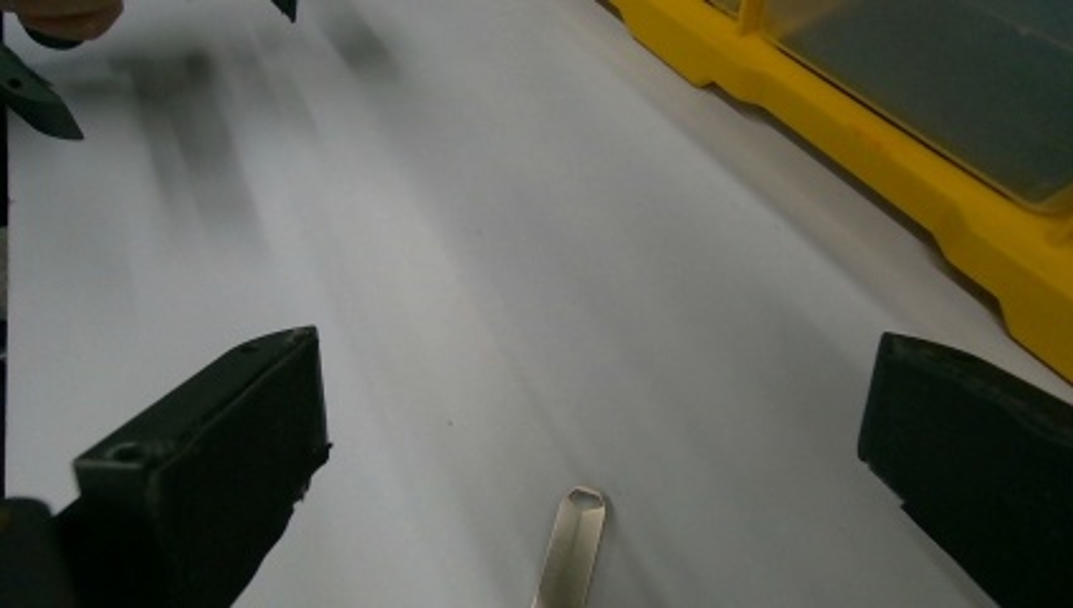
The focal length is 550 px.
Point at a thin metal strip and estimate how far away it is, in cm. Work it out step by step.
Location: (573, 545)
Edge pixels: (550, 544), (597, 556)
Span in the image = √((597 − 550)² + (556 − 544)²) = 49 px
True span ≈ 1.2 cm
Depth = focal length × true span / span in the image = 550 × 1.2 / 49 = 13.5 cm
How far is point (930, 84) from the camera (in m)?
0.157
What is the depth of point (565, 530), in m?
0.142
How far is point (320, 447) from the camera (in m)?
0.083
